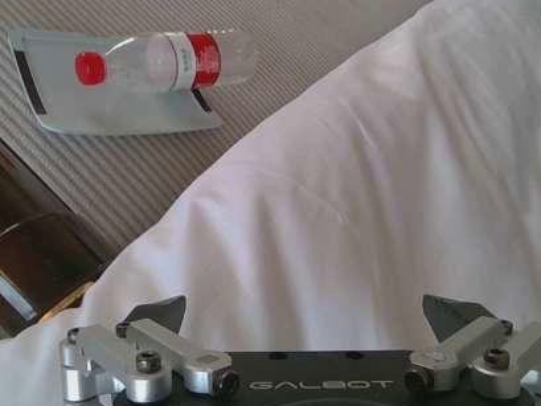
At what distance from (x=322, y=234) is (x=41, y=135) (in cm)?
30.6

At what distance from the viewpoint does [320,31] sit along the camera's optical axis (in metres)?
0.860

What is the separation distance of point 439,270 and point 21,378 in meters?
0.254

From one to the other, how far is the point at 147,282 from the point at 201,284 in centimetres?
2.7

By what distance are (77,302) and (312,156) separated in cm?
17.2

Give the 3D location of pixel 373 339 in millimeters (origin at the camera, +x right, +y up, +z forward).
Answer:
(54, -71, 273)

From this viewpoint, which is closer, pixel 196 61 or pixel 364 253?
pixel 364 253

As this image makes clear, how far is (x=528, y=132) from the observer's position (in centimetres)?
57.0

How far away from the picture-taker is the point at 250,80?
687 millimetres

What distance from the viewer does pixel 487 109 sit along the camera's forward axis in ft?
1.803

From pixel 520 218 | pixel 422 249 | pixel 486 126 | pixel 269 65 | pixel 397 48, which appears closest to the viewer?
pixel 422 249

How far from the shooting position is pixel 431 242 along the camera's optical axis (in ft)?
1.180

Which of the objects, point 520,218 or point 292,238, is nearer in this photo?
point 292,238

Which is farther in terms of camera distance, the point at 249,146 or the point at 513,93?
the point at 513,93

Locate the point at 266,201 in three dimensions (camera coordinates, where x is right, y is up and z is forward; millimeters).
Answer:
(-2, 1, 304)

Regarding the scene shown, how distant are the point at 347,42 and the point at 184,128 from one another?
17.06 inches

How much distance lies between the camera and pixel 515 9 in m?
0.882

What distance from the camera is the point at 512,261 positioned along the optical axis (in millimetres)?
388

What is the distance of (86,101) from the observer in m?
0.515

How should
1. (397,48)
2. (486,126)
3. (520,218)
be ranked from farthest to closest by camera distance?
(397,48) > (486,126) > (520,218)

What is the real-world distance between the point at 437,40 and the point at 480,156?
22.9cm

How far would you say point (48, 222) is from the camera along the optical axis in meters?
0.286

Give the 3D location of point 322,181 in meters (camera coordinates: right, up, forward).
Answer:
(0.033, 0.014, 0.333)
